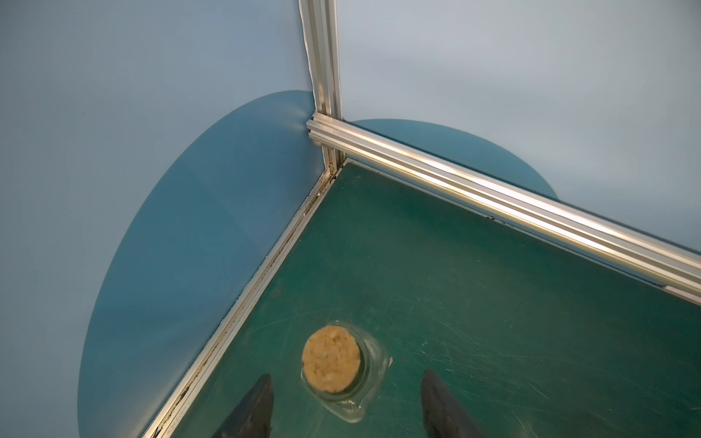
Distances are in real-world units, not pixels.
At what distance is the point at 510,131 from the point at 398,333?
0.960ft

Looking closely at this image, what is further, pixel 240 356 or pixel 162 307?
pixel 240 356

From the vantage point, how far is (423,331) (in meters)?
0.347

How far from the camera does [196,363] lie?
0.357 meters

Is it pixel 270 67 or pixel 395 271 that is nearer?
pixel 270 67

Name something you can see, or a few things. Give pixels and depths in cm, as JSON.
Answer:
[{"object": "corner post", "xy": [322, 57], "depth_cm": 33.6}]

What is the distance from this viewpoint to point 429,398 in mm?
83

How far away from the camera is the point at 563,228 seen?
13.19 inches

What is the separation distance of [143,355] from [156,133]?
0.245 metres

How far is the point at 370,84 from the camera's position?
36.1 cm

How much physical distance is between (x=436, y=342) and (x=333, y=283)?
16.5cm

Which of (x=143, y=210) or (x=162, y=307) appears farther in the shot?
(x=162, y=307)

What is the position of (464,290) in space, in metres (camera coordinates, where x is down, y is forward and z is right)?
(0.074, 0.367, 0.178)

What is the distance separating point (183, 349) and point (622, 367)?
0.601 m

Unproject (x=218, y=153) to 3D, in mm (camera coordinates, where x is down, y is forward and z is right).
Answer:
(-89, 277, -144)

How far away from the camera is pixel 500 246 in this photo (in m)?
0.393

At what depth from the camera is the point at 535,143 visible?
31.4cm

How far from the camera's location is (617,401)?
0.308m
